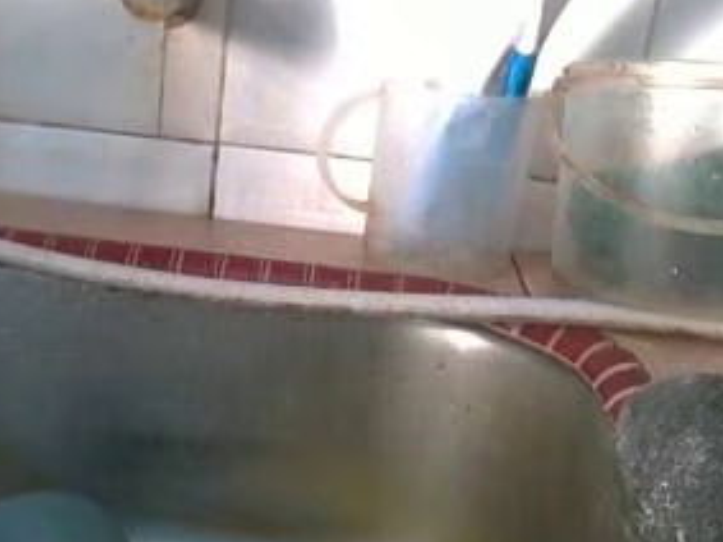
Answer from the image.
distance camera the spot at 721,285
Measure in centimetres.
40.3 centimetres
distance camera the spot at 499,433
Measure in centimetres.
42.1 centimetres
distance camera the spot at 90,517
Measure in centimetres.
38.1 centimetres
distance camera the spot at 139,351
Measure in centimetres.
43.6 centimetres
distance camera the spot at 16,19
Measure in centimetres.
48.4 centimetres
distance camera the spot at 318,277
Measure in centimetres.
44.5 centimetres
